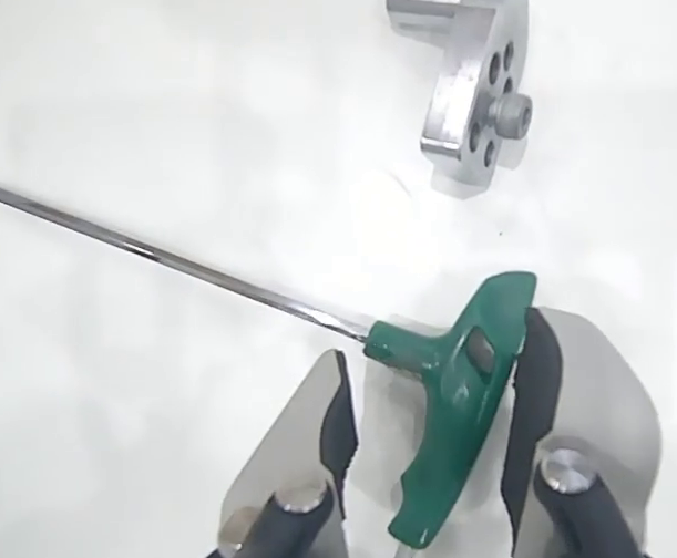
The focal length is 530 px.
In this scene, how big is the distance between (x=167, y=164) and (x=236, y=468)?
8.7cm

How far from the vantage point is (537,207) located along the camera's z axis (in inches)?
5.15

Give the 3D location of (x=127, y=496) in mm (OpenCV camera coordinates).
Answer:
(-64, 65, 163)

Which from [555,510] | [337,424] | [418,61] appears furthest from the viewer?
[418,61]

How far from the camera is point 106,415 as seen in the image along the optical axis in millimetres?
165

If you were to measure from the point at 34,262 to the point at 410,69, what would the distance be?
12.0 cm

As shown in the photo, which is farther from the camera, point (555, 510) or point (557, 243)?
point (557, 243)

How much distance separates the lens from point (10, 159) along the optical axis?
0.565 ft

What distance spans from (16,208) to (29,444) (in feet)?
0.23

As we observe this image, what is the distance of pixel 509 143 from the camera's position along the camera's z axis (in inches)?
5.23

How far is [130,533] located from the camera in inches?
6.44

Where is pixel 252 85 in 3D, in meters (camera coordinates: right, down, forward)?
(-0.022, -0.050, 0.152)

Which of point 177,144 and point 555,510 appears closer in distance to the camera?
point 555,510

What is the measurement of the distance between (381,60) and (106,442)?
0.437 feet

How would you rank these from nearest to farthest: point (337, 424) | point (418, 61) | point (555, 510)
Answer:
point (555, 510) < point (337, 424) < point (418, 61)

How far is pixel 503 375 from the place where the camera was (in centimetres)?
11.4

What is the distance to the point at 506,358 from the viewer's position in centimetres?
11.3

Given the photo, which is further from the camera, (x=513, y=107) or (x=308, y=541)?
(x=513, y=107)

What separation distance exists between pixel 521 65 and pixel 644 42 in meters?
0.03

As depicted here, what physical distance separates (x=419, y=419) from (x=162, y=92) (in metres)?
0.11

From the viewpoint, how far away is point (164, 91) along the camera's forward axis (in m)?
0.16

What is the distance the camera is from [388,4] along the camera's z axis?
0.440 feet

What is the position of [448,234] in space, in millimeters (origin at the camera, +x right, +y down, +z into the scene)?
(27, -12, 137)
